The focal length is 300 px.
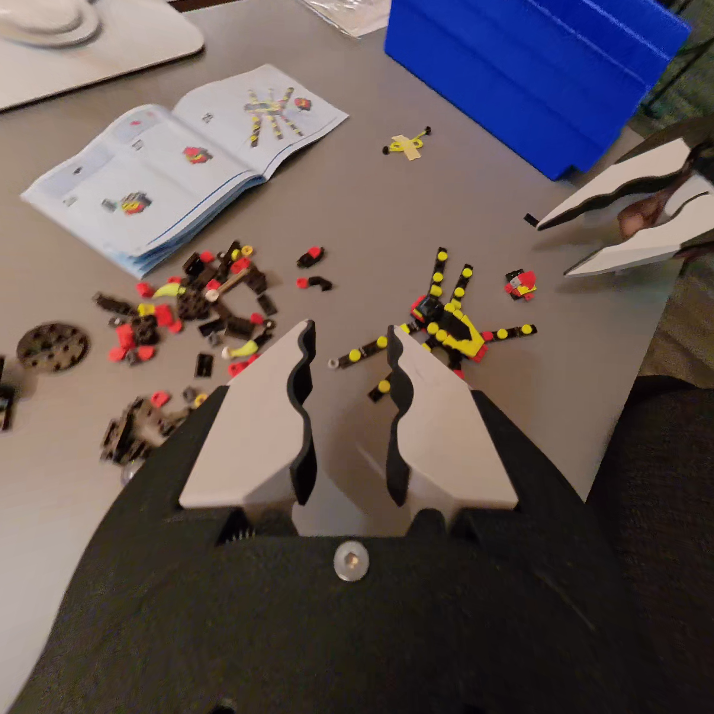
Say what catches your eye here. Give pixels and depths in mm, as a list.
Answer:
- spider model (450, 324): 220 mm

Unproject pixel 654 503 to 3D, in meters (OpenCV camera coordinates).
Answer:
(0.190, 0.094, 0.192)

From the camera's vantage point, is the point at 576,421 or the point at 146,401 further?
the point at 576,421

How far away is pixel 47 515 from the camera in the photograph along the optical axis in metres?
0.15

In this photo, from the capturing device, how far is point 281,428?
80 mm

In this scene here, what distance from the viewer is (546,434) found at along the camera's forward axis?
0.757 feet

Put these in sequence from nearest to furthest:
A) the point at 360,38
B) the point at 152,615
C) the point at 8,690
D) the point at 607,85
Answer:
1. the point at 152,615
2. the point at 8,690
3. the point at 607,85
4. the point at 360,38

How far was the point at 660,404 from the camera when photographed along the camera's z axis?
24.7 cm

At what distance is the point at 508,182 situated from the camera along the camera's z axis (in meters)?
0.33

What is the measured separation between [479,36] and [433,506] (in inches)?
17.32

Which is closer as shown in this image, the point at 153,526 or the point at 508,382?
the point at 153,526

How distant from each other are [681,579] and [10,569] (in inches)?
13.27

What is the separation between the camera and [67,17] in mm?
257

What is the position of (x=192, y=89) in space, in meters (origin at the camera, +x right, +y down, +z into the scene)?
(-0.145, -0.237, 0.265)

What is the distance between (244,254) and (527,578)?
23.8 cm

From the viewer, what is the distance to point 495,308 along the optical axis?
0.27 m

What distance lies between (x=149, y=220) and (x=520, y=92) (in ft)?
1.24

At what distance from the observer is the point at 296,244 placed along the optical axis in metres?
0.24
